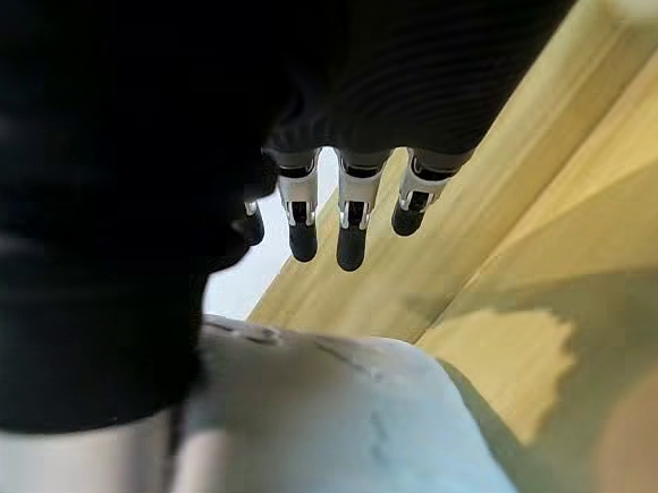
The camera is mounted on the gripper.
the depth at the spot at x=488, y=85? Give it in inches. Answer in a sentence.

I'd say 2.5 inches.

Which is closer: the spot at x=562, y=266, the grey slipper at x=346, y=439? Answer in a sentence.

That's the grey slipper at x=346, y=439.

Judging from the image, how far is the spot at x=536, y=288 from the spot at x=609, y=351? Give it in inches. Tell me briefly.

Estimated: 1.6 inches.

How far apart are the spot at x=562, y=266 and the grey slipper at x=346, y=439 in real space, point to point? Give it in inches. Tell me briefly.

Just about 3.1 inches.

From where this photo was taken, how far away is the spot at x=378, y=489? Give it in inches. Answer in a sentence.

I'd estimate 2.4 inches.

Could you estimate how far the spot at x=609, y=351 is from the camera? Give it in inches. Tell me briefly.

Somewhere near 2.6 inches.

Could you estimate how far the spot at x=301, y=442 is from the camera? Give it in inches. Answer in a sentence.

That's 2.5 inches.

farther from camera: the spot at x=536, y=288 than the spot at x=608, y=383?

yes

